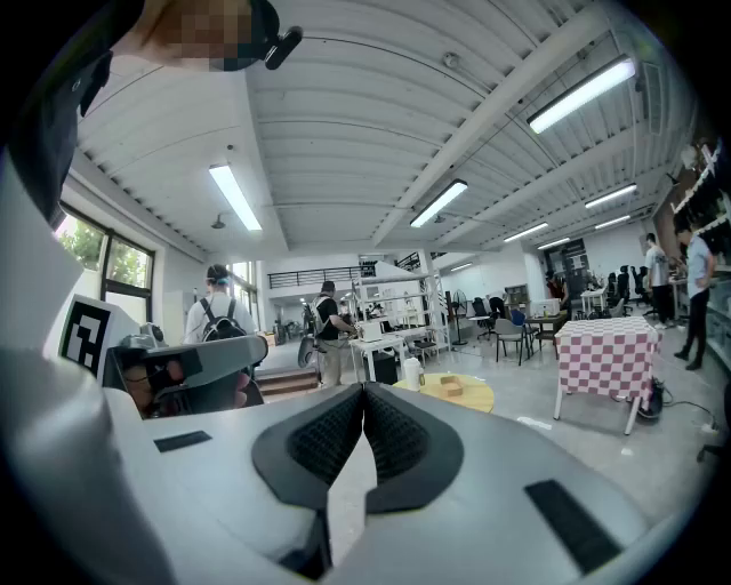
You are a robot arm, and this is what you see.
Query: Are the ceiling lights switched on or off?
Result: The ceiling lights are switched on.
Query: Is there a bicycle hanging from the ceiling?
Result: No, there isn't.
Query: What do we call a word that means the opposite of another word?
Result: A word that means the opposite of another is called an antonym.
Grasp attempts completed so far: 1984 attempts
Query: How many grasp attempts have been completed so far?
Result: 1984 attempts
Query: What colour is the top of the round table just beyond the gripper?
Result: Yellow
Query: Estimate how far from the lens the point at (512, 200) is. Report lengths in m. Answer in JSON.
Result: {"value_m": 2.37}
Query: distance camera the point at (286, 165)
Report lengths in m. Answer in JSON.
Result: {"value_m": 1.54}
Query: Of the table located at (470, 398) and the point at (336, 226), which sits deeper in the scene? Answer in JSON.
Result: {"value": "point at (336, 226)"}
